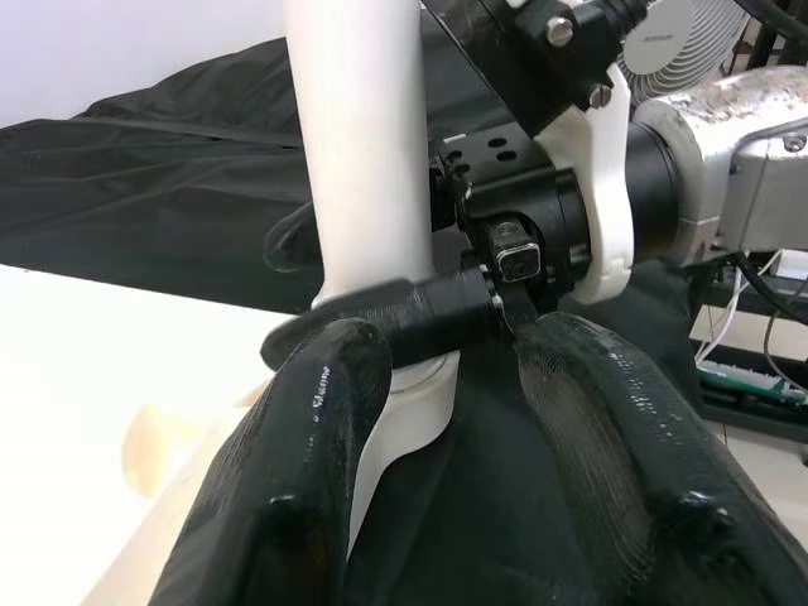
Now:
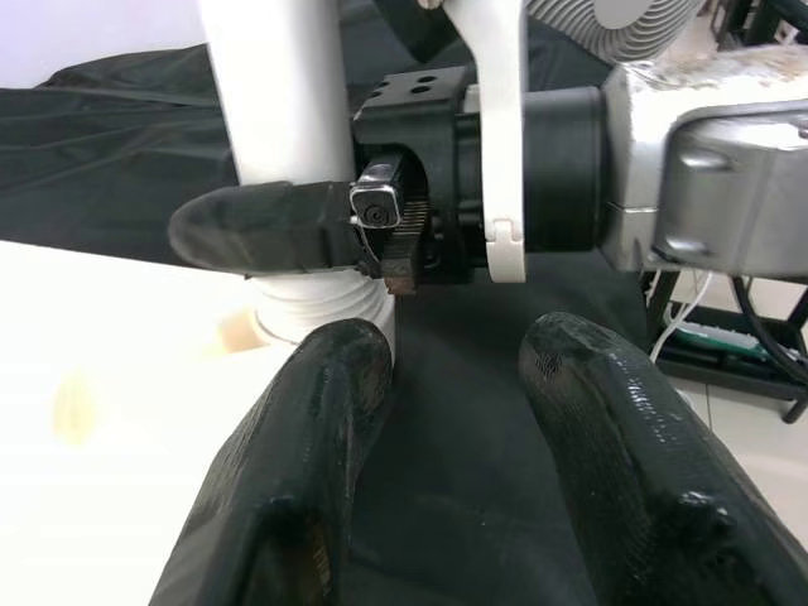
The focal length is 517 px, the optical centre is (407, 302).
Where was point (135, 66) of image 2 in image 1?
[172, 99]
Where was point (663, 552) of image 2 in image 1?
on the gripper
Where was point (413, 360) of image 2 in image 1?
[465, 413]
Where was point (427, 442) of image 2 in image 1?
[485, 501]
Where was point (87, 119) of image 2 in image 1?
[127, 152]
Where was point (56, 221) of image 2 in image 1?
[100, 256]
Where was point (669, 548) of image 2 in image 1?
on the gripper
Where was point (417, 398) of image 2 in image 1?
[472, 454]
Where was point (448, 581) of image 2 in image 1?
out of view
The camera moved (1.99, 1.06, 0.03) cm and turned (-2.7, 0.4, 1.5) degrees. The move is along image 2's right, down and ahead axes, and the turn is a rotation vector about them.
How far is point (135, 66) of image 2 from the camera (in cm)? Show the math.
In image 1: (172, 99)
Lens distortion: small
With the camera's turn undone = (172, 99) rotated by (2.7, -0.4, -1.5) degrees = (157, 76)
Shift in x = 157 − 135 = 22 px
Pixels from centre = 157 − 407 = -250 px
Depth = (focal length × move right − pixels from centre × move ahead) / shift = (517 × 1.99 − (-250) × 0.03) / 22 = (1028.83 − (-7.5)) / 22 = 1036.33 / 22 = 47.1 cm
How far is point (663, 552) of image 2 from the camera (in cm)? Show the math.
In image 1: it moves with the camera, so can't triangulate
Depth ≈ 5.7 cm
